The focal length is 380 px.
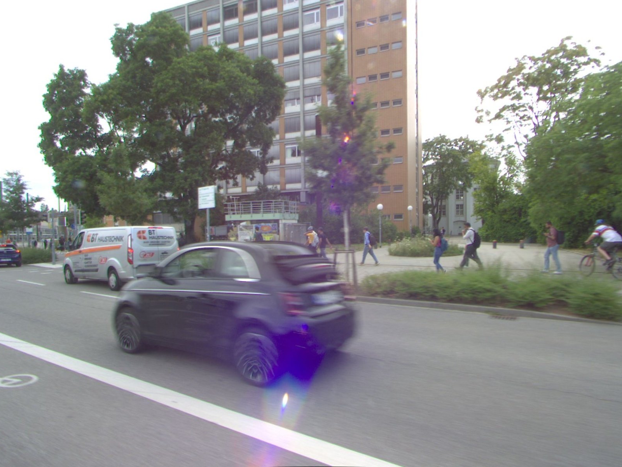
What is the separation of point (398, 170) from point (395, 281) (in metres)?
42.7

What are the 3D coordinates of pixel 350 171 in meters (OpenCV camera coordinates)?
(1.08, -1.64, 10.56)

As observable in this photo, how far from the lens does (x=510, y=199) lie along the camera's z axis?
1684 inches

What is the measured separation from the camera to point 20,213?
3049 cm

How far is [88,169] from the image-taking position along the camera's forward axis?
30037mm

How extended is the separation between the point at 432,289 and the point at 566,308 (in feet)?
8.96

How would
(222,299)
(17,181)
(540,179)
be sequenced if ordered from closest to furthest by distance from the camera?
(222,299), (540,179), (17,181)

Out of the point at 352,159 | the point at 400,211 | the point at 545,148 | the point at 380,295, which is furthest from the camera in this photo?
the point at 400,211

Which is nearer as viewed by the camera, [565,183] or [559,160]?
[565,183]

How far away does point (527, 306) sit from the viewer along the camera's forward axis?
7.90 metres

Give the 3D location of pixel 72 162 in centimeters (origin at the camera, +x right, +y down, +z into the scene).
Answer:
(-1850, -526, 3002)

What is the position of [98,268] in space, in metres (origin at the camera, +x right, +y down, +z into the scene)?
(-6.85, 1.10, 12.42)

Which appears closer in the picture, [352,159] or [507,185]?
[352,159]

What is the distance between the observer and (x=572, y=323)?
22.8ft

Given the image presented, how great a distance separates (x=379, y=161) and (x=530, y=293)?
17.4 feet

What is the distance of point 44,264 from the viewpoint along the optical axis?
23850mm

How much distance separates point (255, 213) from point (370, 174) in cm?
2133

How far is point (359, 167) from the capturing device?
10308 millimetres

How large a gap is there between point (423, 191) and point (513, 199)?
114 ft

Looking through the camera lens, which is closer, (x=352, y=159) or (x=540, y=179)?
(x=352, y=159)

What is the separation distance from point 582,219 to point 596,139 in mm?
10287

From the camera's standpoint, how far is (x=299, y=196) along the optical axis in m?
59.8

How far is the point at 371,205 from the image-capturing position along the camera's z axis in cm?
1007
